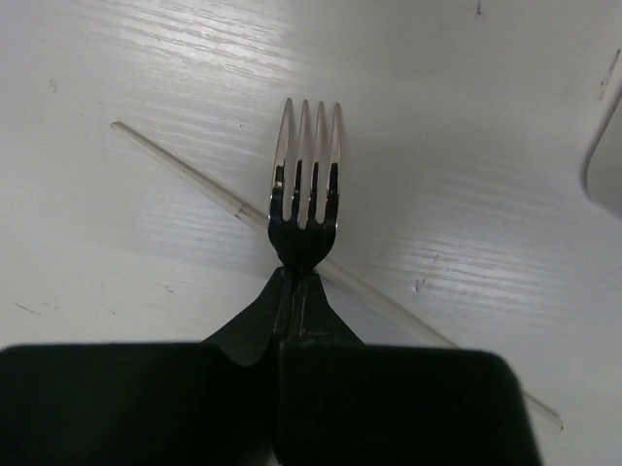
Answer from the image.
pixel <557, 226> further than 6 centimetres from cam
yes

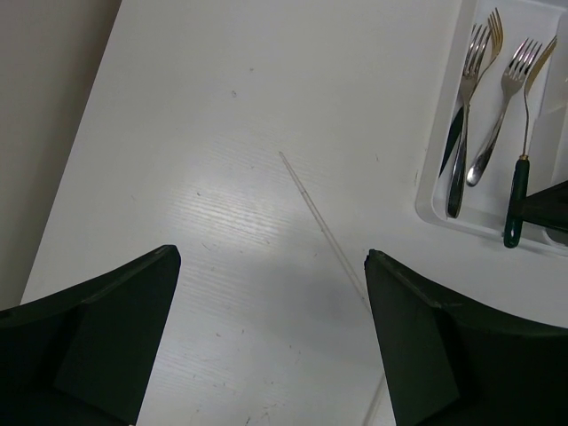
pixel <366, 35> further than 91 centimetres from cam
no

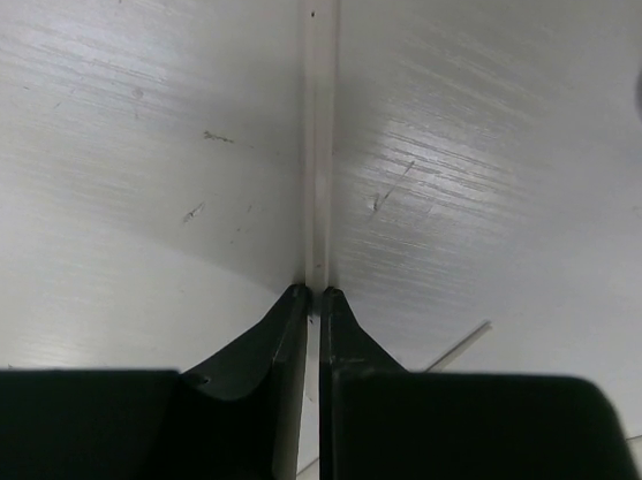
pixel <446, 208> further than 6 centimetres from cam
yes

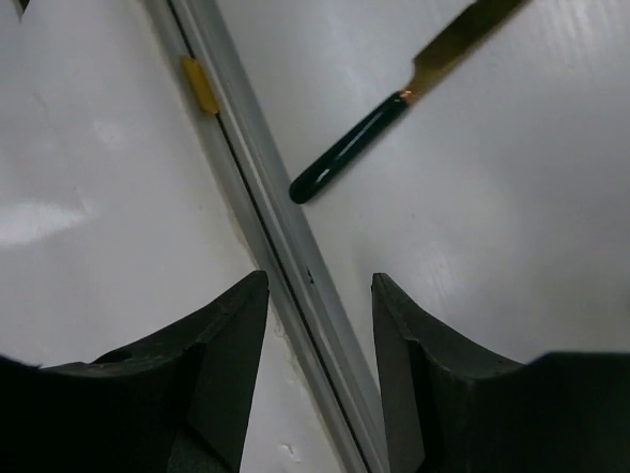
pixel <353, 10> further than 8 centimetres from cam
yes

